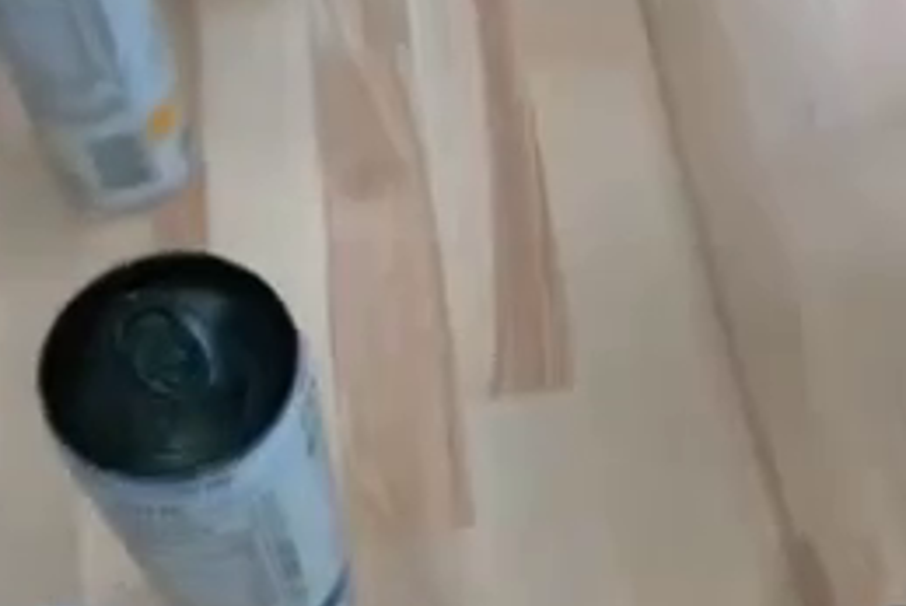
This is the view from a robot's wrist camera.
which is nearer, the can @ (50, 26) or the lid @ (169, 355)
the lid
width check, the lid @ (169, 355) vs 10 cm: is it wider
no
